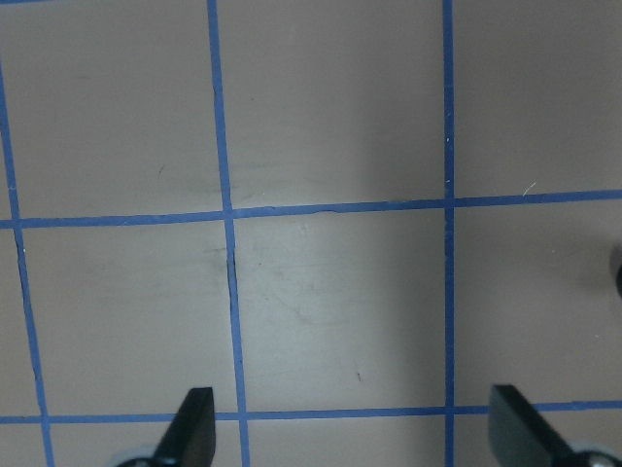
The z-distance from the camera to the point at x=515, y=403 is 5.1 in.
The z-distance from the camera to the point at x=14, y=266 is 20.2 in.
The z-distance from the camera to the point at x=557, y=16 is 17.8 in.
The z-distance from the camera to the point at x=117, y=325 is 20.4 in.
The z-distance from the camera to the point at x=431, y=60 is 18.2 in.
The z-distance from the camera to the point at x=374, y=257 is 19.5 in.
